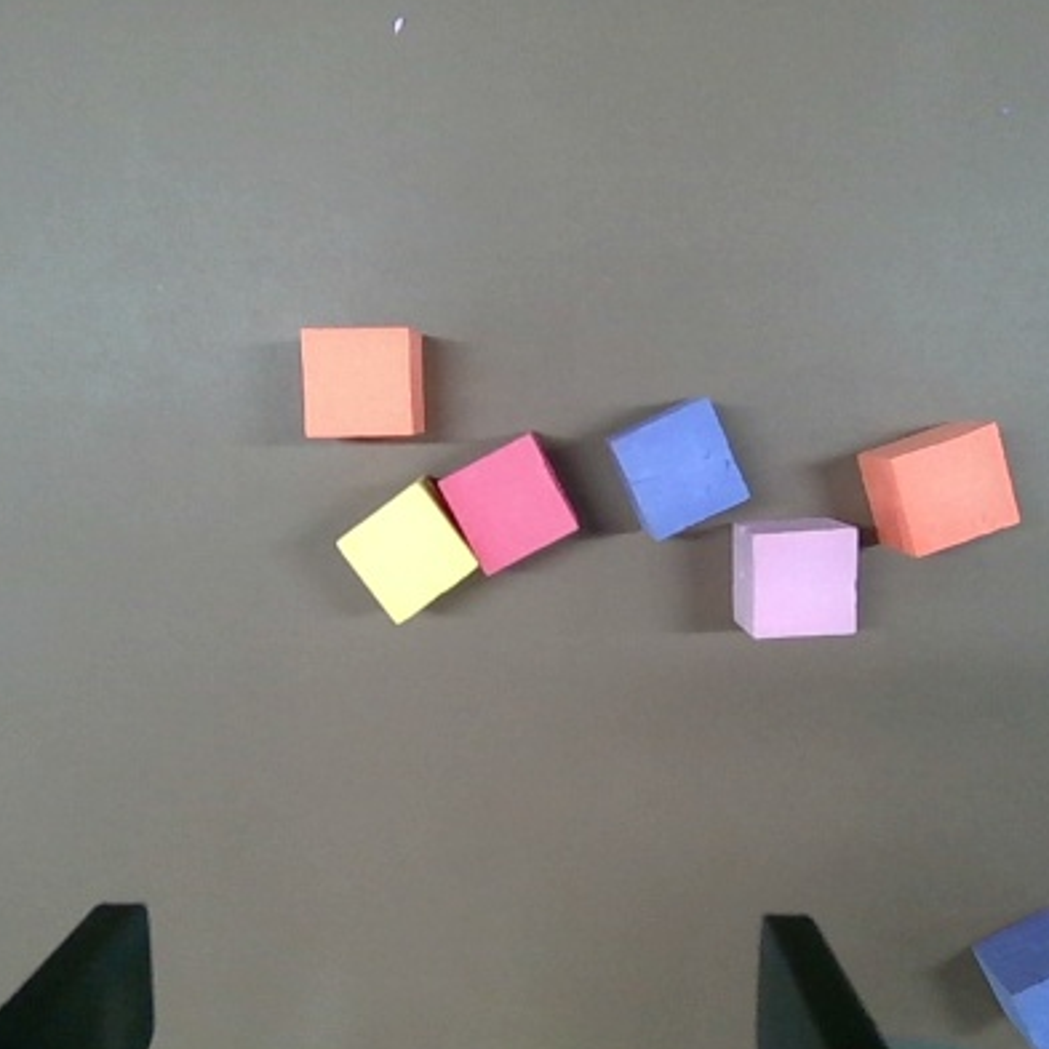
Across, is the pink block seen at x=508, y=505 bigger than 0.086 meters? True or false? false
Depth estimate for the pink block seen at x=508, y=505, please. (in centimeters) Roughly 58.3 centimeters from the viewpoint.
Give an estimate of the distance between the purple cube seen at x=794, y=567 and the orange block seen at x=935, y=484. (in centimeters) About 9.1 centimeters, straight-line.
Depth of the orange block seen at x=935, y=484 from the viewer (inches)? I'd say 22.8 inches.
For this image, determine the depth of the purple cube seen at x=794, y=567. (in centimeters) 58.8 centimeters.
